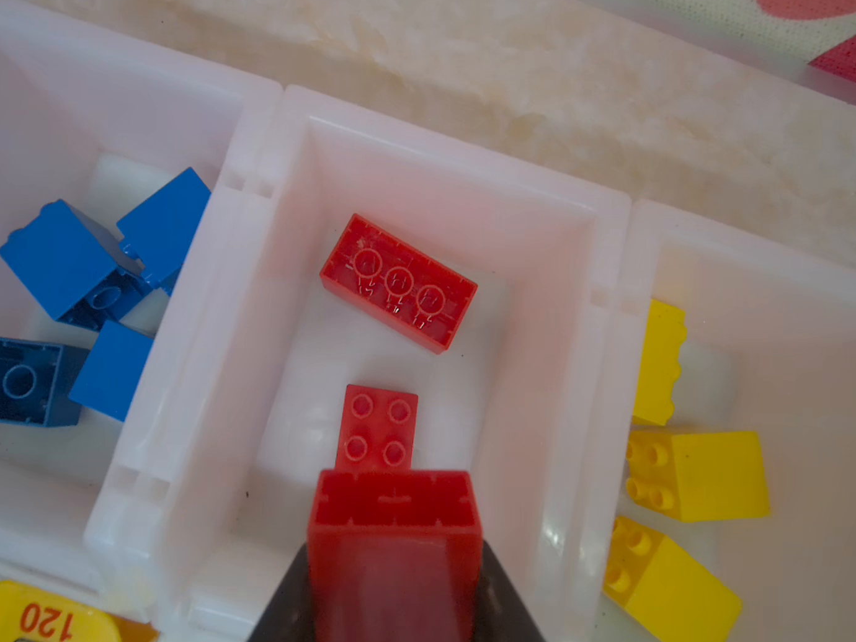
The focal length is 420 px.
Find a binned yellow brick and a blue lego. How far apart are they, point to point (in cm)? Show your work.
Binned yellow brick: at (656, 582), depth ≈ 16.2 cm
Blue lego: at (28, 372), depth ≈ 17.5 cm
Difference in the image plane ≈ 26.6 cm
Depth difference = 17.5 − 16.2 = 1.3 cm
Total distance = √(difference in the image plane² + depth difference²) = √(26.6² + 1.3²) = 26.6 cm
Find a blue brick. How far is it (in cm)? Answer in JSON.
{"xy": [107, 385], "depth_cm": 16.4}
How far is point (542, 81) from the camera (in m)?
0.234
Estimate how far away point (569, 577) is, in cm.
11.7
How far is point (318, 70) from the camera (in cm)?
22.8
